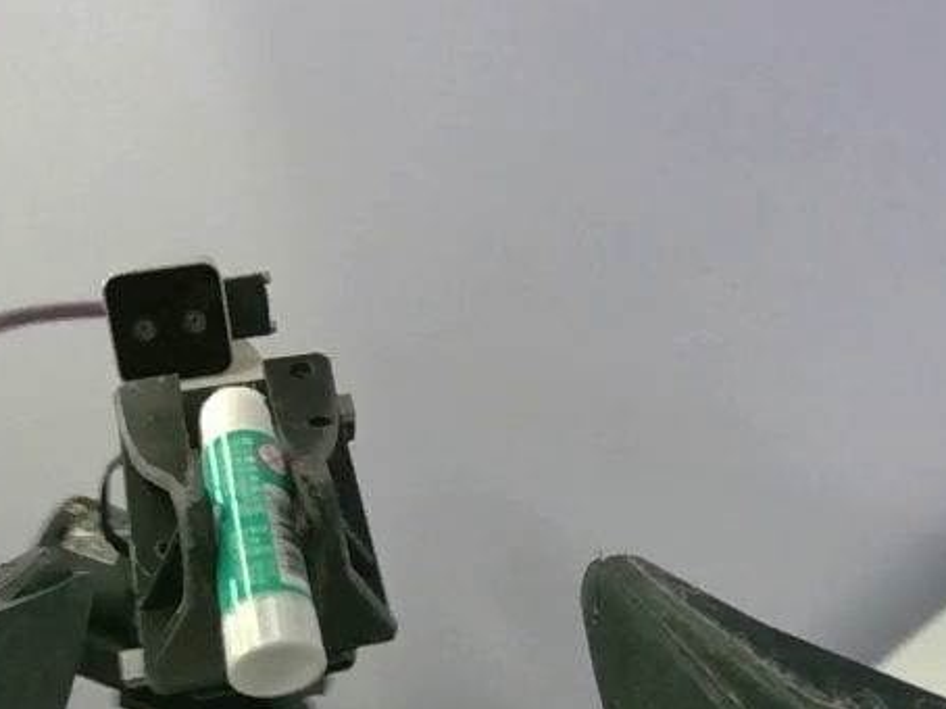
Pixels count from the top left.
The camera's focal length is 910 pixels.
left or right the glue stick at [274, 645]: left
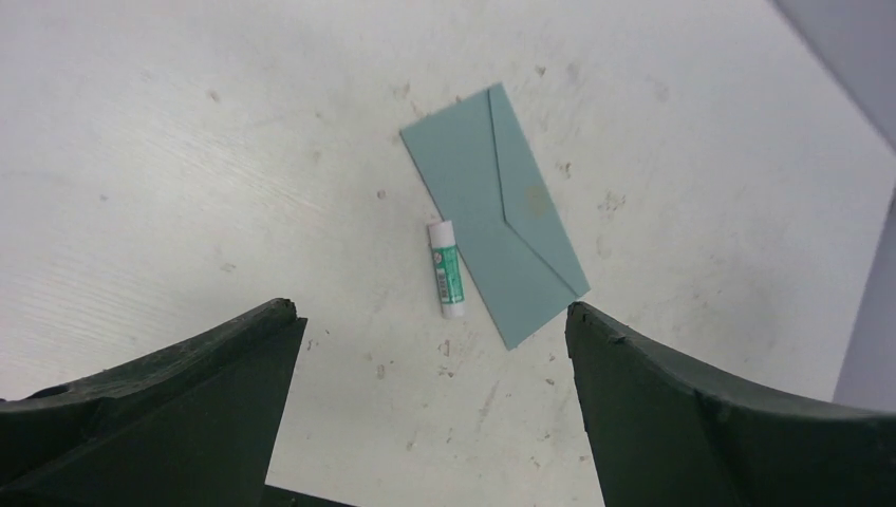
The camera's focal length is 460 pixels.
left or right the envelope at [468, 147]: right
